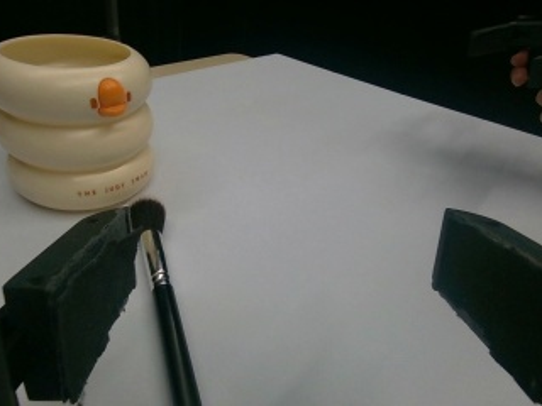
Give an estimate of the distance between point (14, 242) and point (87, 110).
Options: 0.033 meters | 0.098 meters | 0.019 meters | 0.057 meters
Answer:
0.098 meters
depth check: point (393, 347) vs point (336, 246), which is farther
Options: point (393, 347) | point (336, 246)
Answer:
point (336, 246)
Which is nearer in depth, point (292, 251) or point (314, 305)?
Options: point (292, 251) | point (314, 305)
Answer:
point (314, 305)
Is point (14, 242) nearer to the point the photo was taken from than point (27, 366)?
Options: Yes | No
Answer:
No
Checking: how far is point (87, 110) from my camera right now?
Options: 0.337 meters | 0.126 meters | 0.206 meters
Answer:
0.206 meters
